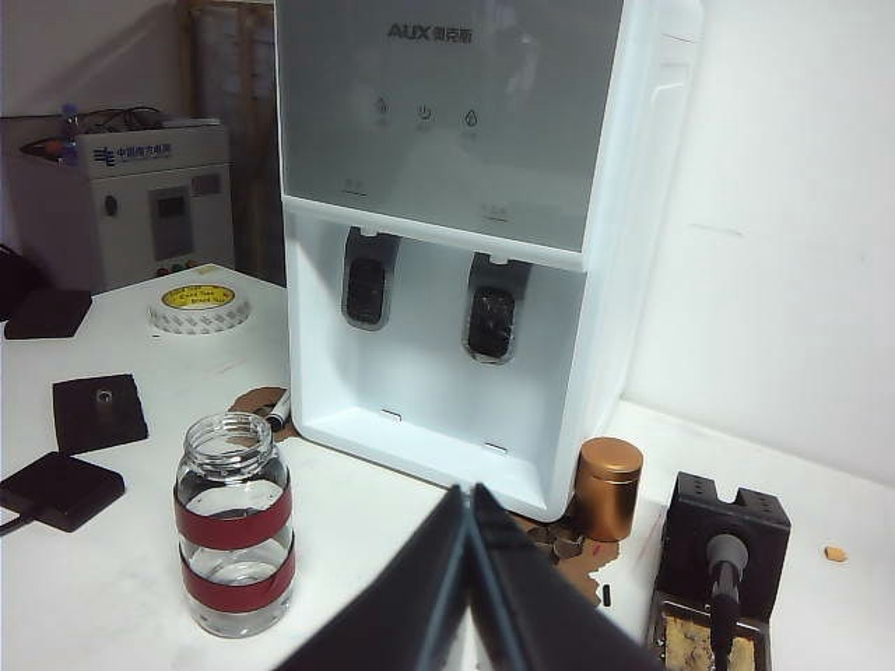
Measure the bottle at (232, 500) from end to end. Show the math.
Real span ≈ 13.3 cm
Edge pixels: (227, 412), (241, 636)
Span in pixels = √((241 − 227)² + (636 − 412)²) = 224 px
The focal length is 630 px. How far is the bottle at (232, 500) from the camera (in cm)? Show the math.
Distance = focal length × real span ÷ span in pixels = 630 × 13.3 ÷ 224 = 37.4 cm
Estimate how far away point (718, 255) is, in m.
0.578
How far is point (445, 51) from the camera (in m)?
0.367
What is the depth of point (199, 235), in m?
1.969
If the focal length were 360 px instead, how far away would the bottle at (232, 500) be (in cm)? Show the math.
Distance = focal length × real span ÷ span in pixels = 360 × 13.3 ÷ 224 = 21.4 cm
